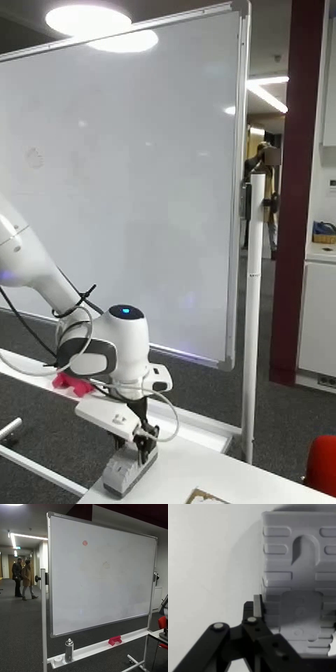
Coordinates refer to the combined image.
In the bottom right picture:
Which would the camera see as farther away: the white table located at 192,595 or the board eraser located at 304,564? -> white table
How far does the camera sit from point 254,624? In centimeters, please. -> 12.2
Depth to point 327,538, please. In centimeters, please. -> 13.7
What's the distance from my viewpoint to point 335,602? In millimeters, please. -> 149
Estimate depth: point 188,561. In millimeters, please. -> 193
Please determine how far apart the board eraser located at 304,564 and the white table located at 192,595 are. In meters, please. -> 0.117
